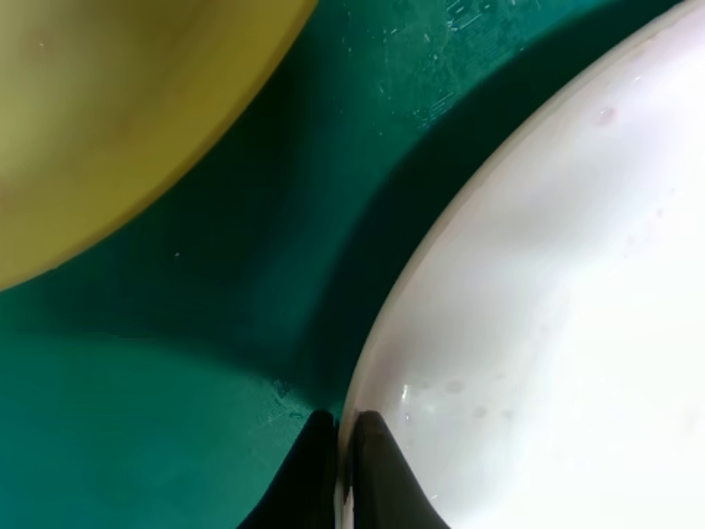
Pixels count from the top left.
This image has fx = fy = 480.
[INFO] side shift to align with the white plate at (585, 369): Right by 0.05 metres
